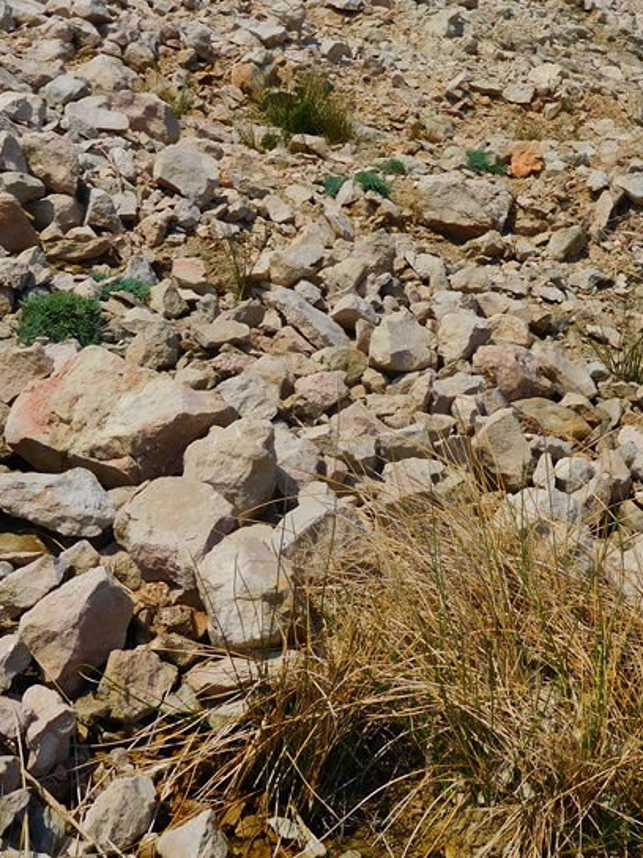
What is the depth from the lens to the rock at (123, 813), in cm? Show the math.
Edge pixels: (153, 782), (91, 844)
Physical span parallel to the image plane ≈ 13.9 cm
Span in pixels = sqrt((153 - 91)^2 + (844 - 782)^2) = 88 px
Focal length ≈ 1460 px
Depth = focal length * physical span / span in pixels = 1460 * 13.9 / 88 = 230.6 cm
